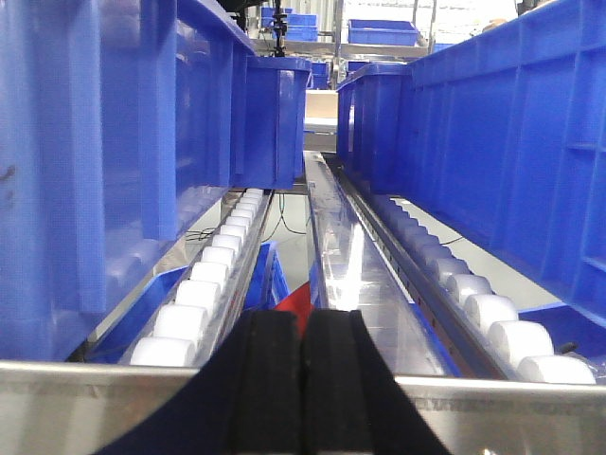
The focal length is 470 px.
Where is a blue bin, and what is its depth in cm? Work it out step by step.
Location: (270, 156)
Edge pixels: (266, 188), (277, 58)
Size in the image = sqrt((277 - 266)**2 + (188 - 58)**2) = 130 px
Actual size ~ 17.8 cm
Depth = focal length * actual size / size in the image = 470 * 17.8 / 130 = 64.4 cm
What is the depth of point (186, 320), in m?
0.258
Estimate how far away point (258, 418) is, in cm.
7.1
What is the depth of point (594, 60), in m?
0.239
